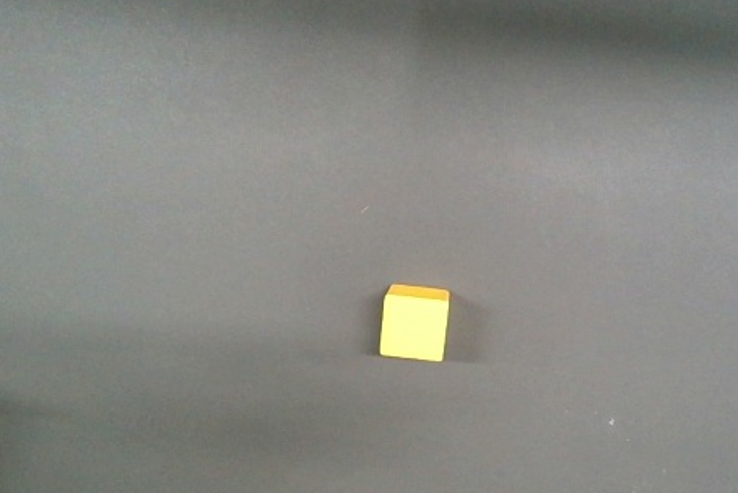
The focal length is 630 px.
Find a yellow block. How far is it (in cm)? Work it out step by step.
Position in the image: (415, 316)
Edges: (411, 357), (418, 287)
Size in pixels = sqrt((418 - 411)^2 + (357 - 287)^2) = 70 px
Physical size: about 5.7 cm
Distance = focal length * physical size / size in pixels = 630 * 5.7 / 70 = 51.3 cm
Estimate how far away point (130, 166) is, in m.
0.53
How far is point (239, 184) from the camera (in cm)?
53.0
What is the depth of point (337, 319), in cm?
55.0
